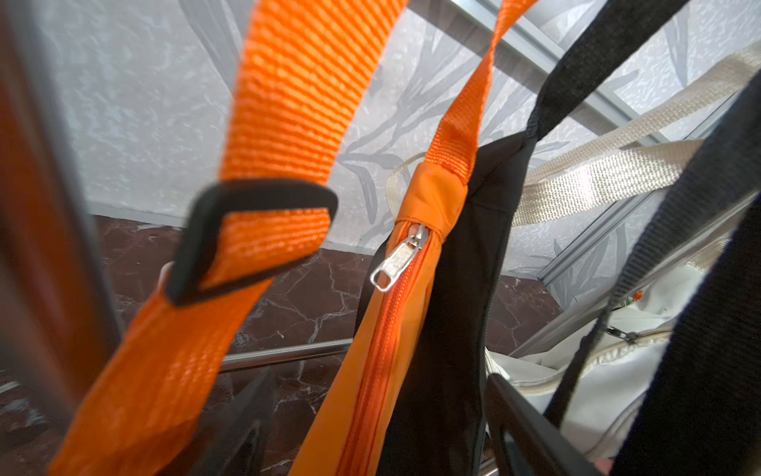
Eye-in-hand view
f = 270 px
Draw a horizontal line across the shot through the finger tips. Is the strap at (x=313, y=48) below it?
No
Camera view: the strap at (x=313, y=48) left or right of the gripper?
Left
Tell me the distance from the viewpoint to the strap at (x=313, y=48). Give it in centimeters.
Roughly 4.6 centimeters
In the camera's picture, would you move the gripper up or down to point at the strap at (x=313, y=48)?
Up
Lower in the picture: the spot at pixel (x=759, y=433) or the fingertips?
The spot at pixel (x=759, y=433)
